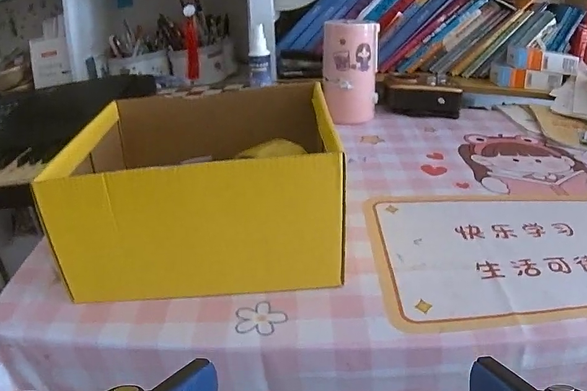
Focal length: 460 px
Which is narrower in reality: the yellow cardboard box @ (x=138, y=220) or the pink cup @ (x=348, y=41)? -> the pink cup
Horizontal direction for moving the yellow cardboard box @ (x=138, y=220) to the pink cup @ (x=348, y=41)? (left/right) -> right
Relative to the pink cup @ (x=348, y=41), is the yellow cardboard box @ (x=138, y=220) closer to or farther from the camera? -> closer
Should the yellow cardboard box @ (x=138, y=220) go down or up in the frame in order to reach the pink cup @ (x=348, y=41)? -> up
